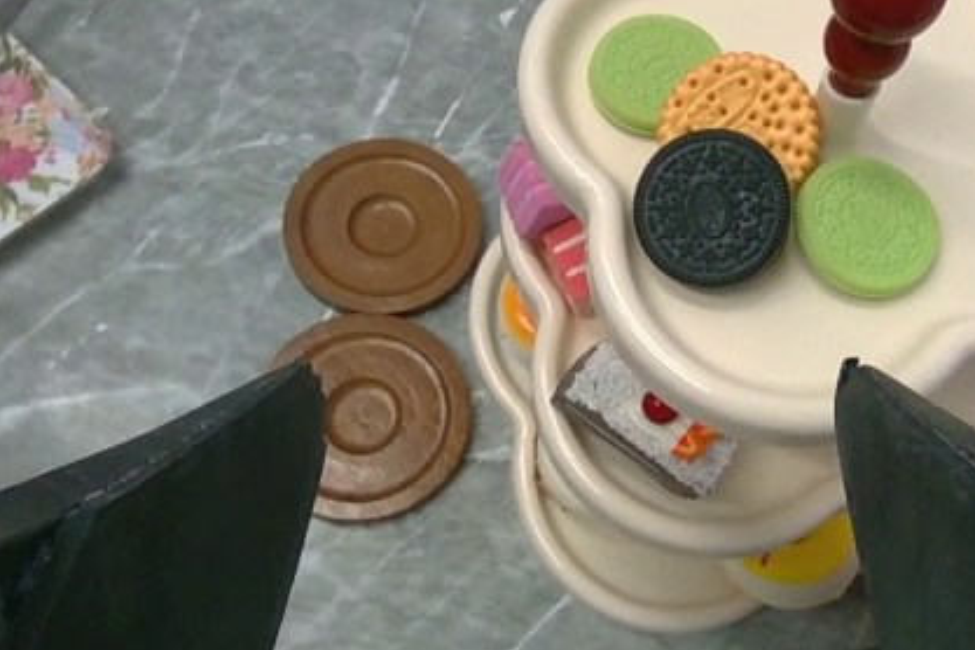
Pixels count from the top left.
Operator: If a rail moved the gripper sideways until it reached the orange biscuit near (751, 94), would it carry the gripper left or right in the camera image?
A. left
B. right
Robot: B. right
Operator: When laying out callouts, which side of the orange biscuit, right or left, is farther from the gripper?
A. left
B. right
Robot: B. right
